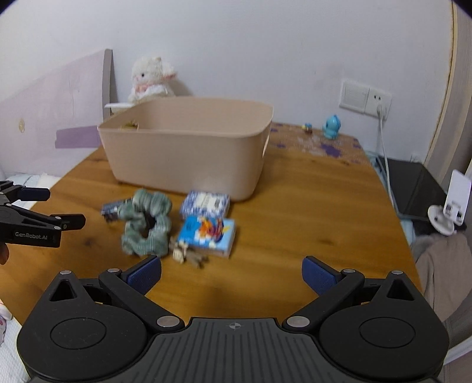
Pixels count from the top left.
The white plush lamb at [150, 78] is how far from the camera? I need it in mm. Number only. 532
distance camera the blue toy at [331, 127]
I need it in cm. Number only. 56
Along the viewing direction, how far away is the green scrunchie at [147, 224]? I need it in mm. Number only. 276
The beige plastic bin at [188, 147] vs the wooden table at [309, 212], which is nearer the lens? beige plastic bin
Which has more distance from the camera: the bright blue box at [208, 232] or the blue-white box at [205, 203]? blue-white box
